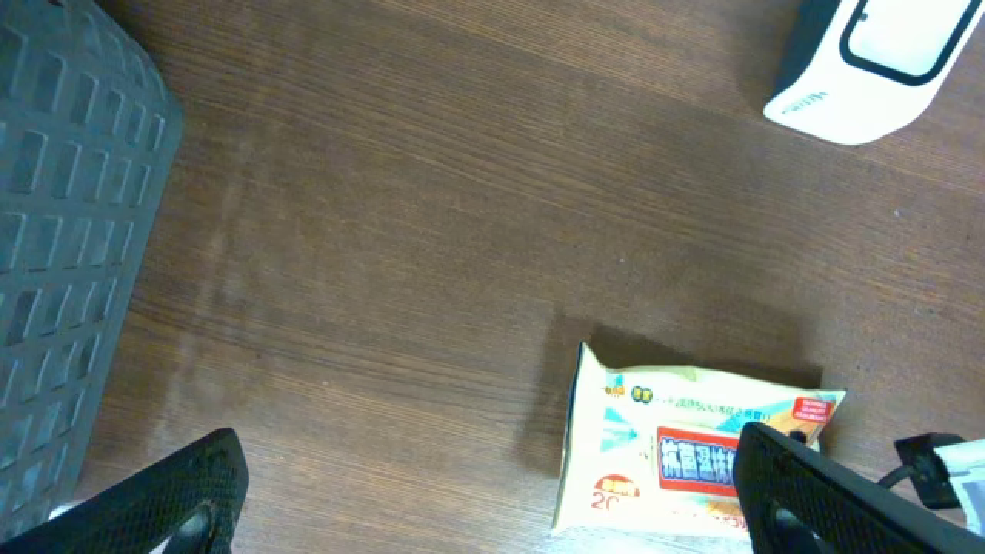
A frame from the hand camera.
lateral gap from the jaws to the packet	0.121 m to the right
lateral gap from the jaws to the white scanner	0.253 m to the right
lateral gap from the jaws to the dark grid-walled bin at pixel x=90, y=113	0.196 m to the left
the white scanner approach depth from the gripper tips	0.294 m
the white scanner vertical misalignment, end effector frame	0.065 m up
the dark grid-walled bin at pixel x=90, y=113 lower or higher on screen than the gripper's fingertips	higher
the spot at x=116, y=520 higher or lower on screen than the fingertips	lower
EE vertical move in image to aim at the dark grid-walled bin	up
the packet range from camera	0.366 m
